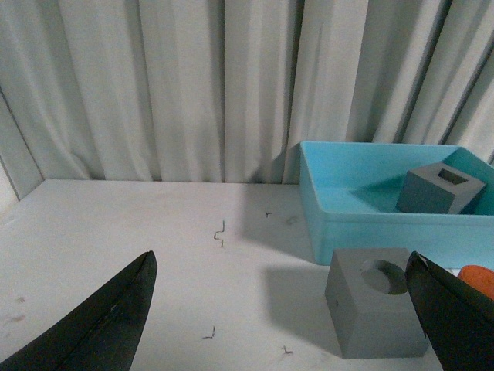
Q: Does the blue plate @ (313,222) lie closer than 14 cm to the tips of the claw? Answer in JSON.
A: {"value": null}
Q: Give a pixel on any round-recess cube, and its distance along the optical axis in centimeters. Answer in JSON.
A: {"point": [376, 300], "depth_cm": 30.4}
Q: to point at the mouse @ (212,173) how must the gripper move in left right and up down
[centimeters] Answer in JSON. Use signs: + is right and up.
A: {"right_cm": null, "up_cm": null}
